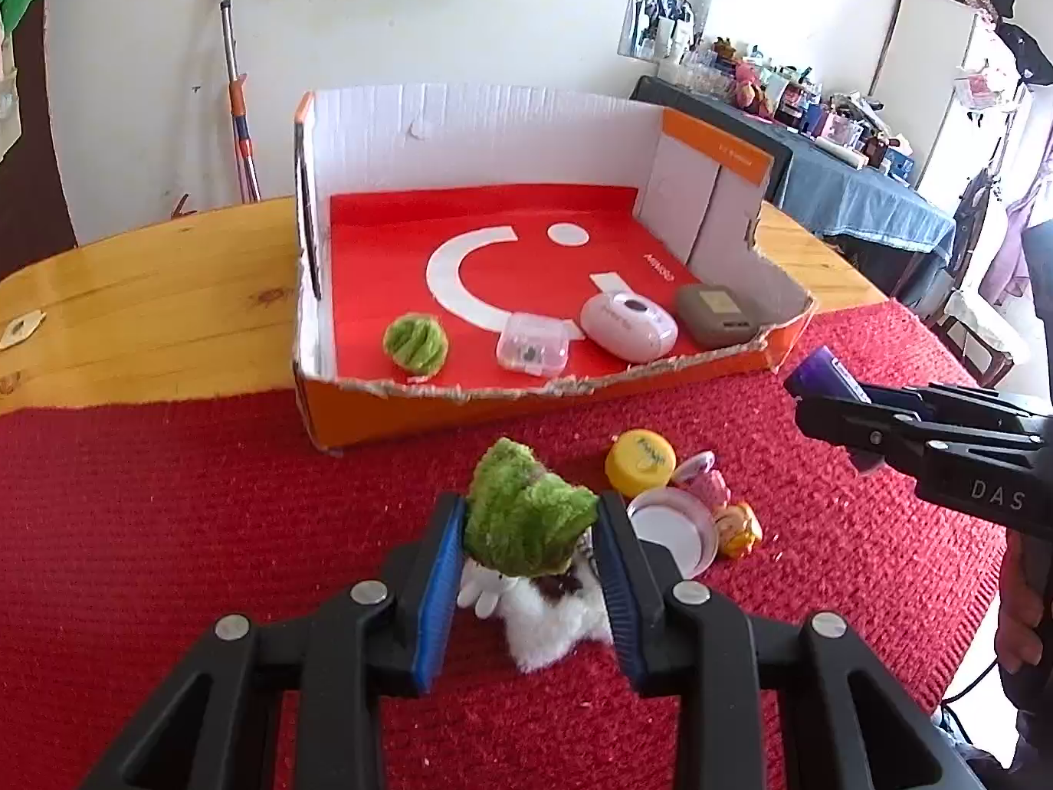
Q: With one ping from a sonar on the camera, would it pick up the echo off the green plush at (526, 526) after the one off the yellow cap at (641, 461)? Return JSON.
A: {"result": "no"}
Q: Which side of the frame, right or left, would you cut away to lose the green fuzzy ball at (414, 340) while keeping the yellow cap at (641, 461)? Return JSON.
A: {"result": "left"}
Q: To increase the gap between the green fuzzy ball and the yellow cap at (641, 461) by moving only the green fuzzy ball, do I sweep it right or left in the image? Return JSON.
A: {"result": "left"}
